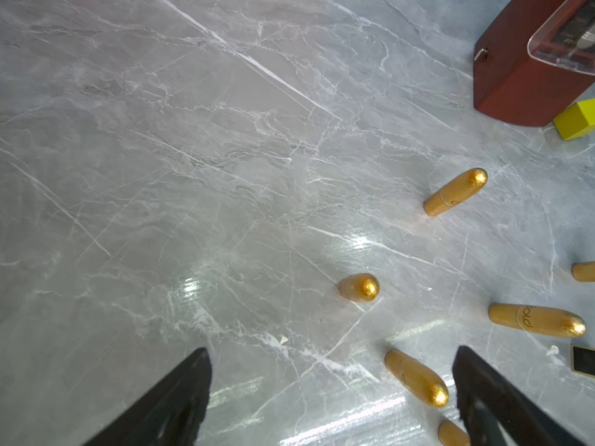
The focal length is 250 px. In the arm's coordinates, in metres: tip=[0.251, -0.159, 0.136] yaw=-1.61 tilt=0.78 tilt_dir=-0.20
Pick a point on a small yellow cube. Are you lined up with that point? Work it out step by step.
Small yellow cube: pixel (583, 116)
Going straight down, the gripper lands at: (312, 326)
Error right in the image ≈ 0.288 m
Error up in the image ≈ 0.197 m
Image right, in the arm's axes = (cos(yaw), sin(yaw)) = (cos(-1.61), sin(-1.61)) = (-0.039, -0.999)
Image up, in the arm's axes = (-sin(yaw), cos(yaw)) = (0.999, -0.039)
Move = error right * image right + error up * image up = 0.288 * (-0.039, -0.999) + 0.197 * (0.999, -0.039) = (0.186, -0.295) m
New position = tip + move = (0.251, -0.159) + (0.186, -0.295) = (0.437, -0.454) m
Distance to move = sqrt(0.186^2 + (-0.295)^2) = 0.349 m
Lined up (within 0.02 m)? 0.349 >= 0.02, so no
